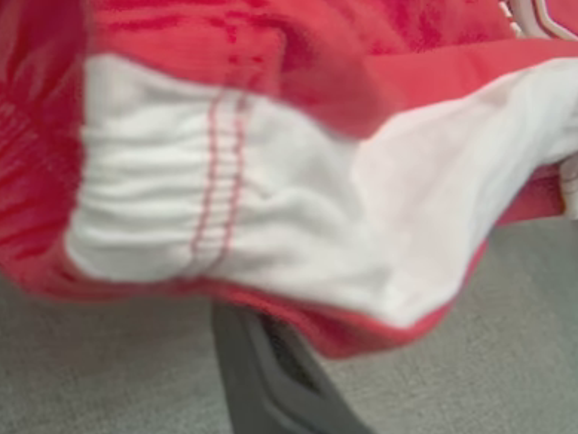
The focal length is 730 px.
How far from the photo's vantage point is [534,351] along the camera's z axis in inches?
11.76

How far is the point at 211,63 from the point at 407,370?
0.167 meters

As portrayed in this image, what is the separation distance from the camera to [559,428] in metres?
0.291

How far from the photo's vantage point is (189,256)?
8.2cm

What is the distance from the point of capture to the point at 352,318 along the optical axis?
4.11 inches

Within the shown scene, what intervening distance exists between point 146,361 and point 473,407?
0.128m

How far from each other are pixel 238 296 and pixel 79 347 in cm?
6.3

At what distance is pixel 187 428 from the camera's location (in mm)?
156

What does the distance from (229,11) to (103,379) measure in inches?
3.51

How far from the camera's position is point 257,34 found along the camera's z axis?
0.084 metres

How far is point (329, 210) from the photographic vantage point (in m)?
0.097

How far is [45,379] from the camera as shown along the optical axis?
134 mm

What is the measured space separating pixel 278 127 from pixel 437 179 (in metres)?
0.060

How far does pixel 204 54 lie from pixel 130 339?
91 mm

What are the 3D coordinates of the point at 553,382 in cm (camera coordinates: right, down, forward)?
(9.1, 6.0, 29.9)

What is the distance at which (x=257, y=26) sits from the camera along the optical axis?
0.084 metres

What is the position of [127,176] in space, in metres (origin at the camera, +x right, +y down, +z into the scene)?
(-0.016, -0.004, 0.075)

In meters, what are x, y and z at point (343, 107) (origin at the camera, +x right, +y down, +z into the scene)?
(0.006, -0.014, 0.099)
